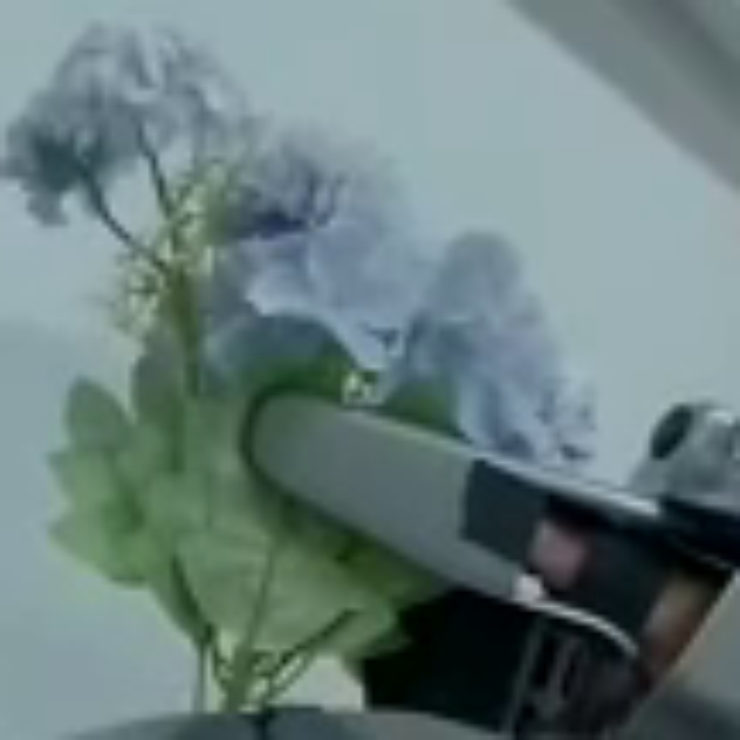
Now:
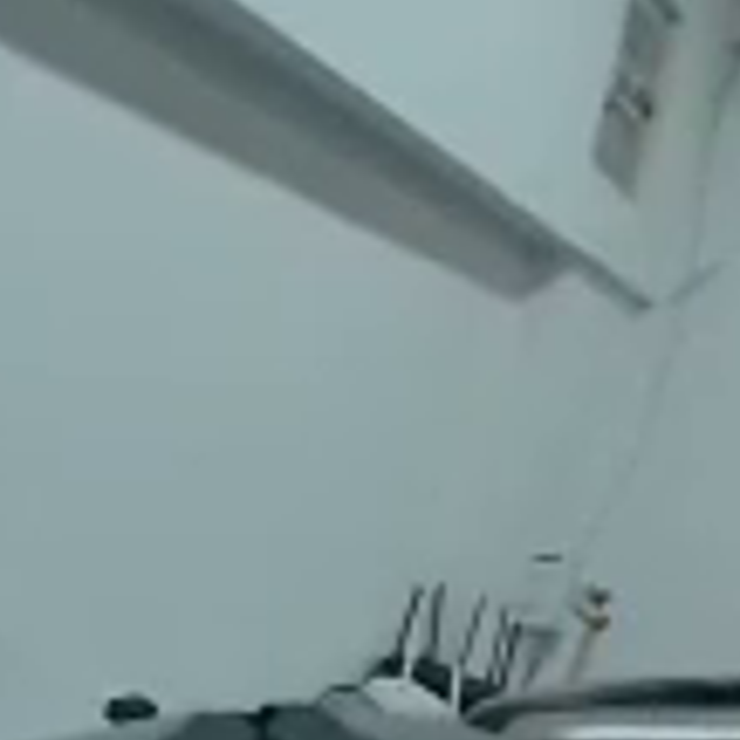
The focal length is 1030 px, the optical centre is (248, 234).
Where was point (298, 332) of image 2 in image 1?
[609, 260]
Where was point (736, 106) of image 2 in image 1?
out of view
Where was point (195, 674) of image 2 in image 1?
hidden
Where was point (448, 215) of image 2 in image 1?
out of view
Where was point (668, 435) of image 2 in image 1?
out of view
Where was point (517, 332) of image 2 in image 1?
out of view
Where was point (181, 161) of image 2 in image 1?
[528, 51]
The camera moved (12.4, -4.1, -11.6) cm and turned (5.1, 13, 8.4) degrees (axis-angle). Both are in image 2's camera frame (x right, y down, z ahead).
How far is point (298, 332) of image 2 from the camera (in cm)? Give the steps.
In image 1: (609, 260)
Lens distortion: too large to triangulate
Depth ≈ 175.8 cm
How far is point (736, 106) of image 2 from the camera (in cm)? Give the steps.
In image 1: out of view, so can't triangulate
Depth ≈ 289.6 cm
